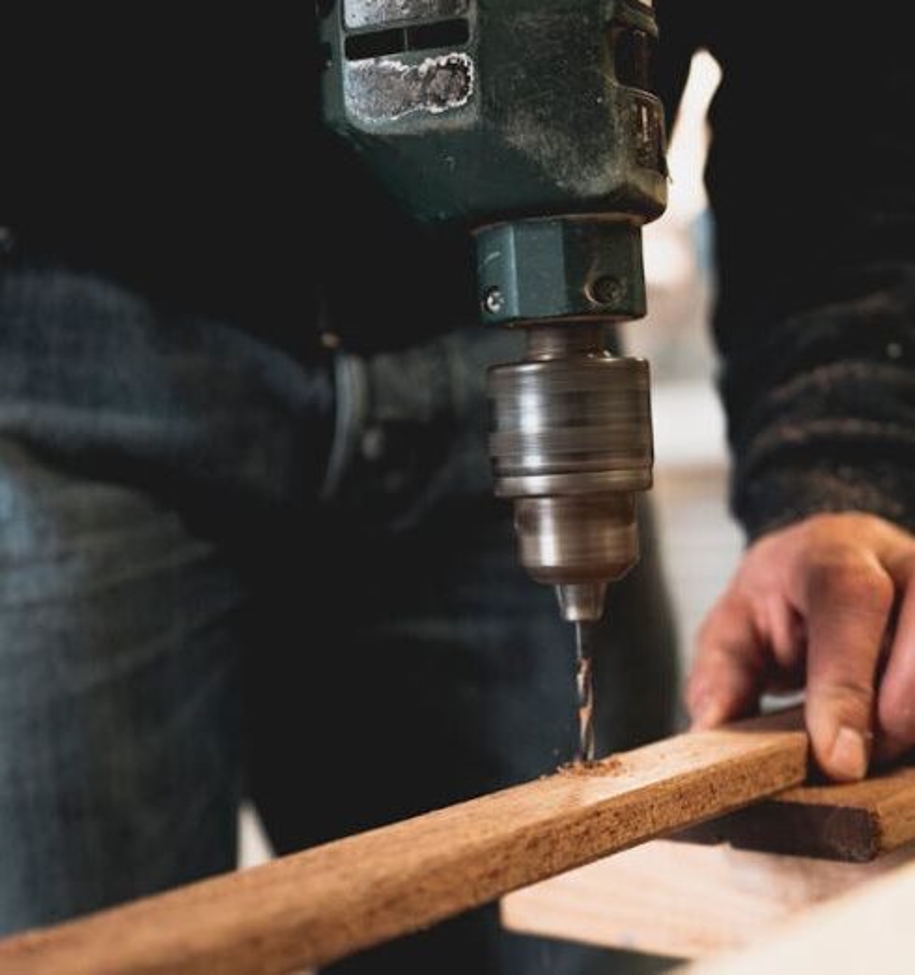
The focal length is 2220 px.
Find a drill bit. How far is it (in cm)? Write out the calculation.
Position in the image: (585, 688)
Endpoints: (583, 621), (587, 761)
Size in pixels = sqrt((587 - 583)^2 + (761 - 621)^2) = 140 px
Actual size ≈ 3.8 cm
Depth = focal length * actual size / size in pixels = 2220 * 3.8 / 140 = 60.3 cm
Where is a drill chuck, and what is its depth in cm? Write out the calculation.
Position in the image: (572, 460)
Endpoints: (564, 325), (579, 621)
Size in pixels = sqrt((579 - 564)^2 + (621 - 325)^2) = 296 px
Actual size ≈ 7.5 cm
Depth = focal length * actual size / size in pixels = 2220 * 7.5 / 296 = 56.2 cm
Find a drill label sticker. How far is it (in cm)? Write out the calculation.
Position in the image: (409, 86)
Endpoints: (346, 94), (473, 79)
Size in pixels = sqrt((473 - 346)^2 + (94 - 79)^2) = 128 px
Actual size ≈ 3.2 cm
Depth = focal length * actual size / size in pixels = 2220 * 3.2 / 128 = 55.5 cm
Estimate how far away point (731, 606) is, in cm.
70.6
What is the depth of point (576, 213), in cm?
55.5
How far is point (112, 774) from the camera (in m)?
0.692
